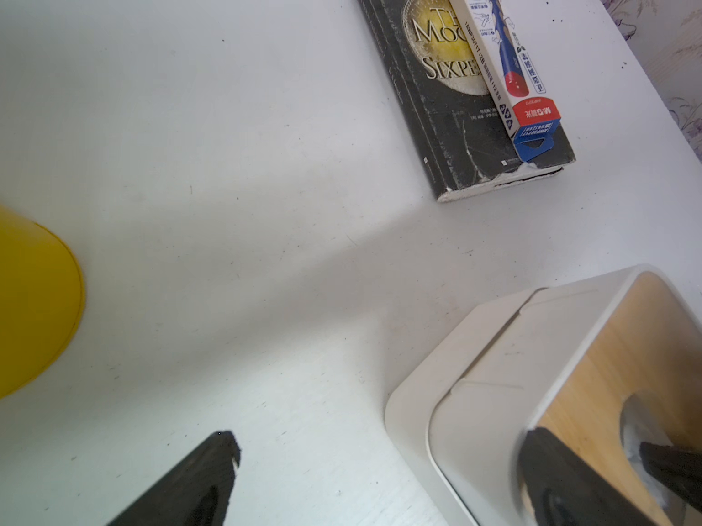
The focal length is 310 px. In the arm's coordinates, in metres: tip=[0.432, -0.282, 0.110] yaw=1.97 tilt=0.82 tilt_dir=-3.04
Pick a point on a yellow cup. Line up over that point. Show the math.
Yellow cup: pixel (16, 288)
Where the gripper would land: (330, 410)
Gap right in the picture ≈ -0.131 m
Gap up in the picture ≈ 0.049 m
Picture right, in the arm's axes = (cos(yaw), sin(yaw)) = (cos(1.97), sin(1.97)) = (-0.389, 0.921)
Picture up, in the arm's axes = (-sin(yaw), cos(yaw)) = (-0.921, -0.389)
Move = gap right * picture right + gap up * picture up = -0.131 * (-0.389, 0.921) + 0.049 * (-0.921, -0.389) = (0.006, -0.140) m
Goal = tip + move = (0.432, -0.282) + (0.006, -0.140) = (0.438, -0.422) m
Distance to move = sqrt(0.006^2 + (-0.140)^2) = 0.140 m
Lined up before moving (within 0.02 m)? 0.140 >= 0.02, so no
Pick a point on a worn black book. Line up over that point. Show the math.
Worn black book: pixel (473, 162)
Where the gripper would land: (330, 410)
Gap right in the picture ≈ 0.104 m
Gap up in the picture ≈ 0.171 m
Picture right, in the arm's axes = (cos(yaw), sin(yaw)) = (cos(1.97), sin(1.97)) = (-0.389, 0.921)
Picture up, in the arm's axes = (-sin(yaw), cos(yaw)) = (-0.921, -0.389)
Move = gap right * picture right + gap up * picture up = 0.104 * (-0.389, 0.921) + 0.171 * (-0.921, -0.389) = (-0.198, 0.029) m
Goal = tip + move = (0.432, -0.282) + (-0.198, 0.029) = (0.234, -0.253) m
Distance to move = sqrt((-0.198)^2 + 0.029^2) = 0.200 m
Lined up before moving (within 0.02 m)? 0.200 >= 0.02, so no
